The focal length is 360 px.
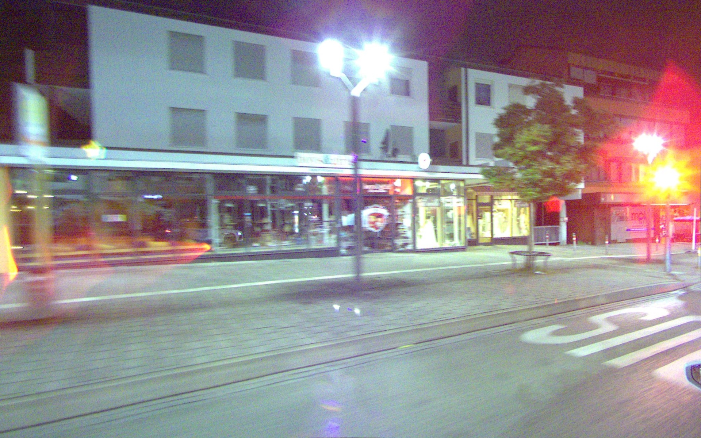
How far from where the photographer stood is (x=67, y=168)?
10.3 m

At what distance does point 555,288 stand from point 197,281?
7798 millimetres

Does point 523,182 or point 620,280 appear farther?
point 523,182

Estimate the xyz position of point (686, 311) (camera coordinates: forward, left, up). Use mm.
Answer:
(6203, -5748, -1497)

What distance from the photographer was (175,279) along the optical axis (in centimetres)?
853

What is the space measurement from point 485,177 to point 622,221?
2246 cm

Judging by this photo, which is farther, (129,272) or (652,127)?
(652,127)

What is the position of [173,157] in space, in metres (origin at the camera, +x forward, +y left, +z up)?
(10.79, 5.39, 1.85)

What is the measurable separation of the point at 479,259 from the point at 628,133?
2366cm

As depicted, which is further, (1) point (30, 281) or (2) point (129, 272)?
(2) point (129, 272)

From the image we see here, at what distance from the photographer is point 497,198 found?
21280 millimetres

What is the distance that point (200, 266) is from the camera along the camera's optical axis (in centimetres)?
1037

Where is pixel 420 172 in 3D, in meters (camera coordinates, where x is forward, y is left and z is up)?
(14.59, -2.72, 1.93)

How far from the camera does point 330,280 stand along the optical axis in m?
8.57

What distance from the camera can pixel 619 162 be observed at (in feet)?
89.7

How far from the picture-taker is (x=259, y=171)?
12.5 meters

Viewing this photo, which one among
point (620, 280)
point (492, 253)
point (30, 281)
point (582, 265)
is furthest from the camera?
point (492, 253)

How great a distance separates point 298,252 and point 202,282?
5.25 m

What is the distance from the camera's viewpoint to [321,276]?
353 inches

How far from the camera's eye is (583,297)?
7.13m

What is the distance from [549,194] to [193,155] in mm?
10937

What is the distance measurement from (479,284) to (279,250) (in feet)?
23.8

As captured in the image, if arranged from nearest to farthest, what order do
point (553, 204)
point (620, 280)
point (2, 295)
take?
1. point (2, 295)
2. point (620, 280)
3. point (553, 204)
